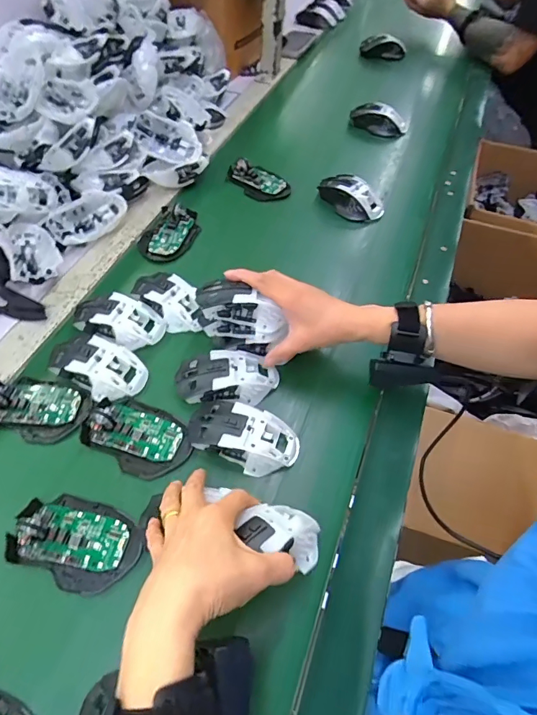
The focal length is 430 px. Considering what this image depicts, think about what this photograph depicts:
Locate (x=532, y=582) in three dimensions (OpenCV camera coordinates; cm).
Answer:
(14.0, 12.0, 23.3)

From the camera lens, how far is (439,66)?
1.157 metres

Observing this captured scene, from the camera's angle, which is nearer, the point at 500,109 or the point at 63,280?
the point at 63,280

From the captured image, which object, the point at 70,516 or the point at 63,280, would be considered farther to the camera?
the point at 63,280

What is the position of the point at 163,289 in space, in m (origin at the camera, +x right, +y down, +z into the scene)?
(-0.134, -0.087, 0.551)

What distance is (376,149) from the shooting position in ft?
2.814

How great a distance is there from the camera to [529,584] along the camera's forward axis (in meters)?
0.232

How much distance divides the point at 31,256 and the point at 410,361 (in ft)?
1.717

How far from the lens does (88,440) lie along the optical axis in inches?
17.75

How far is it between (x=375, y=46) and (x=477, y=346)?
974mm

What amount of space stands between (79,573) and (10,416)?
18.7 centimetres

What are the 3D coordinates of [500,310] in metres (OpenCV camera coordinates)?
(0.219, -0.045, 0.411)

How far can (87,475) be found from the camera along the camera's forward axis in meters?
0.439

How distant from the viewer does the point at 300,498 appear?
441 millimetres

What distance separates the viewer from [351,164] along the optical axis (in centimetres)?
92.4

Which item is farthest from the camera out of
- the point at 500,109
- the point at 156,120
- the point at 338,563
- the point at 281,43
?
the point at 500,109

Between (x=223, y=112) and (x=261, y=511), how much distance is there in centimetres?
81.7

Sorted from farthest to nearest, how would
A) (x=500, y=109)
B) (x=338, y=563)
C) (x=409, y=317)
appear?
(x=500, y=109)
(x=409, y=317)
(x=338, y=563)

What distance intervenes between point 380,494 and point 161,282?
0.367m

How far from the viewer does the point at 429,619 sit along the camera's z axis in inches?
16.54

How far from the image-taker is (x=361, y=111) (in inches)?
33.86

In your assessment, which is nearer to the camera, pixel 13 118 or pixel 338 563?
pixel 338 563

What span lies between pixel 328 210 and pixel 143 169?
1.036 feet
